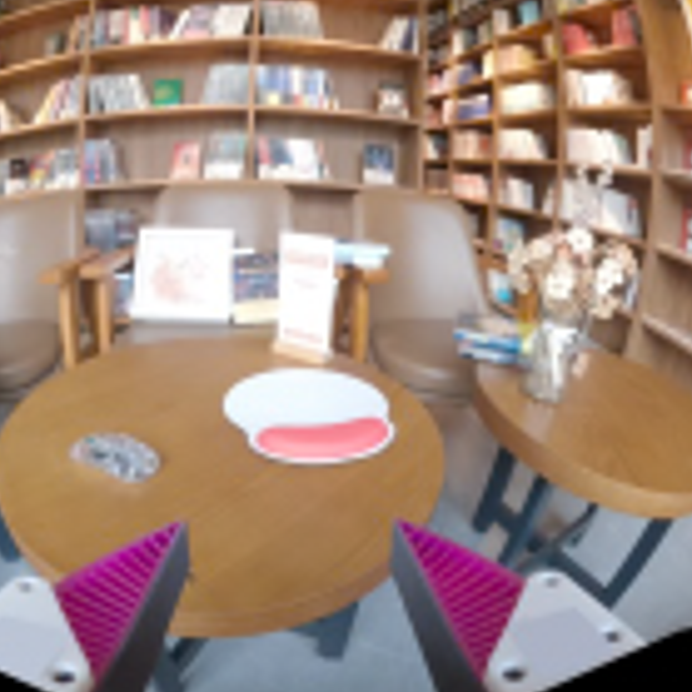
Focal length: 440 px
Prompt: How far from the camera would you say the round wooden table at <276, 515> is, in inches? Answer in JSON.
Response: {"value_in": 16.2}

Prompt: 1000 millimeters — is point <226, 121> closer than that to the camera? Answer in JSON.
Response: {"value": false}

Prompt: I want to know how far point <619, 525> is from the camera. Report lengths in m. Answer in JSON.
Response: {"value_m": 1.101}

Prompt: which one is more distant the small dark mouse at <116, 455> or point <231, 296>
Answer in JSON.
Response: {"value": "point <231, 296>"}

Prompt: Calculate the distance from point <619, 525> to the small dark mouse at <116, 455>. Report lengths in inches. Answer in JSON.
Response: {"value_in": 55.4}

